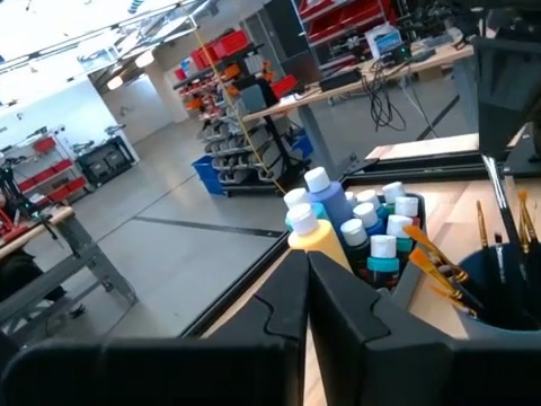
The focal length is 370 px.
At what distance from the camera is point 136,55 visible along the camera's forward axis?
5157 millimetres

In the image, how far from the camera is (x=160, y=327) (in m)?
2.278

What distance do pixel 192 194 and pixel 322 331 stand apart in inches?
179.61

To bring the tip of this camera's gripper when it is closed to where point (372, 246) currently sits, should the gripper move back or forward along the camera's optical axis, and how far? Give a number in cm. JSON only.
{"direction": "forward", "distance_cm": 29.3}

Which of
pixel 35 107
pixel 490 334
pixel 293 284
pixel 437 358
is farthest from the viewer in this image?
pixel 35 107

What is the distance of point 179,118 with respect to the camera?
18.391 ft

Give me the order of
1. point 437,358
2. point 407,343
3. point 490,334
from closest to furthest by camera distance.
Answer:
1. point 437,358
2. point 407,343
3. point 490,334

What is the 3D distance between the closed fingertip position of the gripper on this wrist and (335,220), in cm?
34.4

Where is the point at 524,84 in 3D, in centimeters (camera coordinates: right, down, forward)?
(16.4, -7.7, 23.1)

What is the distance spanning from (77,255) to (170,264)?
72.9 cm

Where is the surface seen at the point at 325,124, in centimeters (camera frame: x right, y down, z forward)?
(68.3, -97.6, 455.3)

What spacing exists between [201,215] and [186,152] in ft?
6.376

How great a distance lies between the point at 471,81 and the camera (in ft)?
6.716

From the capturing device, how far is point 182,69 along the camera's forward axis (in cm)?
345.6

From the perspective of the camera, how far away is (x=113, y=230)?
457.8 centimetres

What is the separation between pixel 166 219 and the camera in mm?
4157

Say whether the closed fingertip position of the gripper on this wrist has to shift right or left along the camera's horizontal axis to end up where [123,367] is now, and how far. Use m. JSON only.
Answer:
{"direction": "left", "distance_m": 0.026}

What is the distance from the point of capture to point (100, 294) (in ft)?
10.139

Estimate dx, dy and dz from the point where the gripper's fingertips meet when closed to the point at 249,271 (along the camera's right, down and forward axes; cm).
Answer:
(-4.7, 9.6, 51.2)

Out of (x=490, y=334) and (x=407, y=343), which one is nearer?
(x=407, y=343)

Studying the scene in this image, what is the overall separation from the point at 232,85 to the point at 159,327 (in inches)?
73.56

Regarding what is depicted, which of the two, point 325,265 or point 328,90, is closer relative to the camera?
point 325,265

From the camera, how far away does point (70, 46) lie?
4.611 m

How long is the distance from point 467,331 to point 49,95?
5.569 m

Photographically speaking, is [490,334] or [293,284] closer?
[293,284]

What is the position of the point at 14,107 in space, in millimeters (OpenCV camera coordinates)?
(-3156, -1172, 4495)
